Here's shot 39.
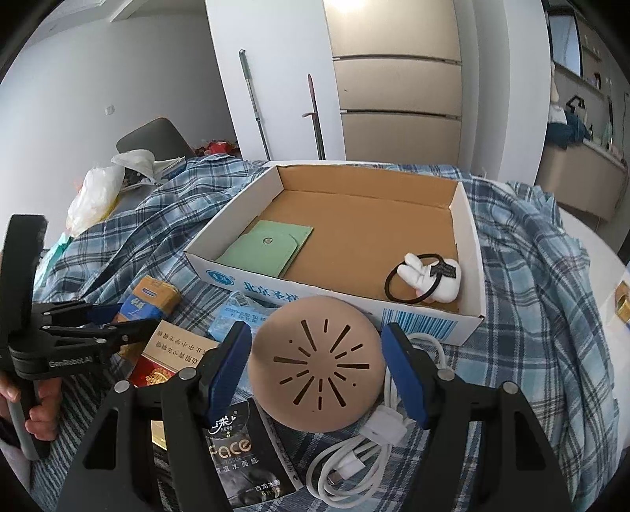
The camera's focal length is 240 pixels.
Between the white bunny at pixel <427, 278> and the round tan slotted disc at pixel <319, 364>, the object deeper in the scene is the white bunny.
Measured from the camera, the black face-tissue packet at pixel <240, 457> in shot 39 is 9.6 centimeters away.
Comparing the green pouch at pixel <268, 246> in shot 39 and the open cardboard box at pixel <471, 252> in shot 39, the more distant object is the green pouch.
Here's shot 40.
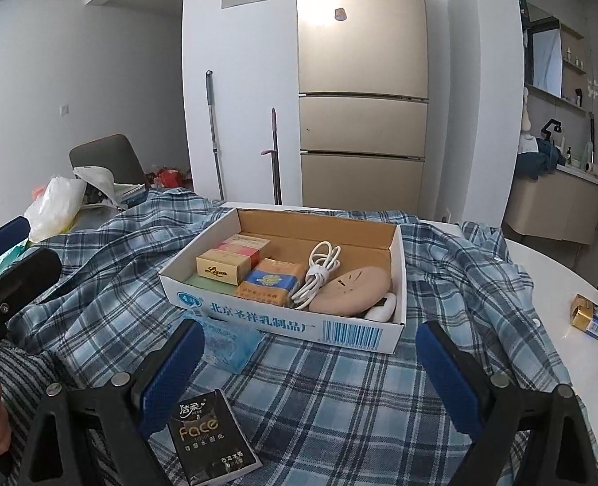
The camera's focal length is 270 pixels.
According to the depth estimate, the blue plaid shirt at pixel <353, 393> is 18.5 centimeters from the camera.
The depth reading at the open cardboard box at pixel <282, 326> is 23.0 centimeters.
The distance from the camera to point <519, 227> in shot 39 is 18.6 centimeters.
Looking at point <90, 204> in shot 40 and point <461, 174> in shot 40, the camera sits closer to point <90, 204> in shot 40.
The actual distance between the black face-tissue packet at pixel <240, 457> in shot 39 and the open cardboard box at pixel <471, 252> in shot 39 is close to 21.4 centimeters.
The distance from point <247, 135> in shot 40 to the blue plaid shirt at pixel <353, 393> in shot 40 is 168.9 centimeters.
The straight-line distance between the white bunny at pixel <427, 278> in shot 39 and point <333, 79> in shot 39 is 149.5 centimeters.
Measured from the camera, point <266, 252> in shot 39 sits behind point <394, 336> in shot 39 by 13.3 centimeters.
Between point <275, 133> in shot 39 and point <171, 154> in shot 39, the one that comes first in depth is point <171, 154> in shot 39.
